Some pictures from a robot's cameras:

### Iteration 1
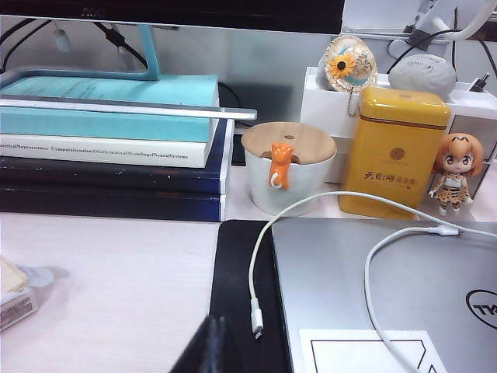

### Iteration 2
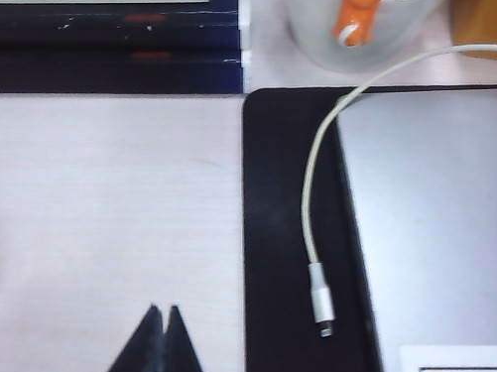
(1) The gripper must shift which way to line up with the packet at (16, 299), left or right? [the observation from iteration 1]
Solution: left
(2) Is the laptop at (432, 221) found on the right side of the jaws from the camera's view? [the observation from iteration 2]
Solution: Yes.
